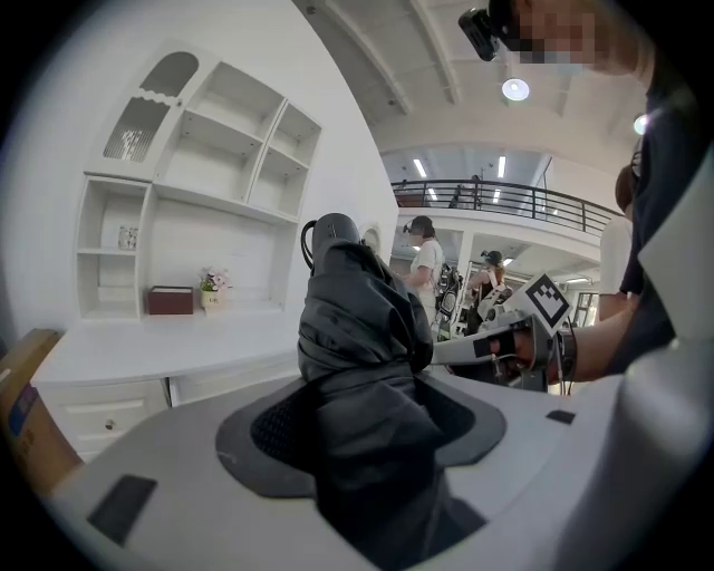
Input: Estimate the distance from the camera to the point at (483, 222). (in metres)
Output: 3.07 metres
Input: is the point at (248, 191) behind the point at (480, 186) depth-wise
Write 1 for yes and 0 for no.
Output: 0
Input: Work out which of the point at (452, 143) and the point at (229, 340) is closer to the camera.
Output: the point at (229, 340)
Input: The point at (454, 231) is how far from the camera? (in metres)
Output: 3.49 metres
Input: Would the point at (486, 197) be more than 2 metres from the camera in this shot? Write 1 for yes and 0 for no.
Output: 1
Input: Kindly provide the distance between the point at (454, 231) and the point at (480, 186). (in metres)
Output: 1.50 metres
